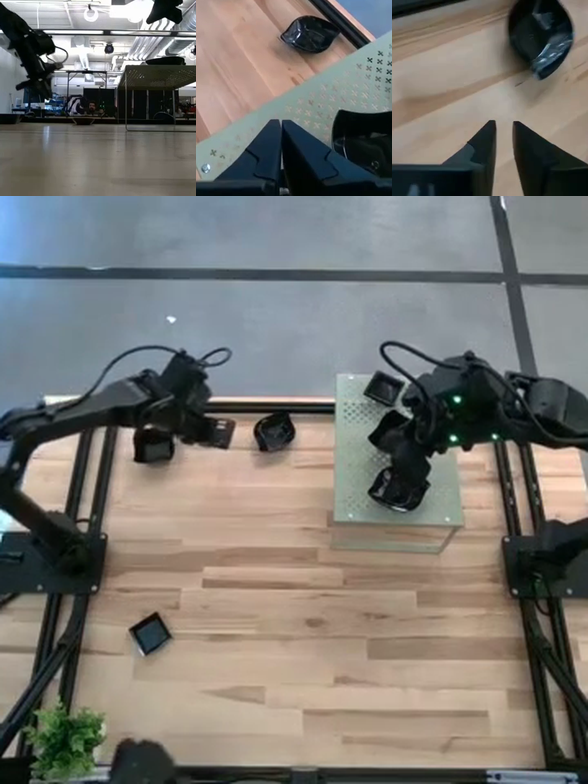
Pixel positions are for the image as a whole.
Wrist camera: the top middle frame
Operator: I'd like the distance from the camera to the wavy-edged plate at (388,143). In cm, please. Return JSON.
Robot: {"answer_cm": 24.6}
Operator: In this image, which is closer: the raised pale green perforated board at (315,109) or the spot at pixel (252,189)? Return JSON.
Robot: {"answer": "spot at pixel (252,189)"}
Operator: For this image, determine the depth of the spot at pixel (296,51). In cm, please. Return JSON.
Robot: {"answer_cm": 47.5}
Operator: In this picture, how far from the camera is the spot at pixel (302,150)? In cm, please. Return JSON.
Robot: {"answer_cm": 7.6}
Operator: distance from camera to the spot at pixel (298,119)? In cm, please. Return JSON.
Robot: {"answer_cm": 26.5}
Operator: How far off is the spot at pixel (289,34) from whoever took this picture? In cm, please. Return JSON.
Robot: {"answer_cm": 46.6}
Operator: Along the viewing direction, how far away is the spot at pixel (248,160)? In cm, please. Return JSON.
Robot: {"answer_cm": 6.7}
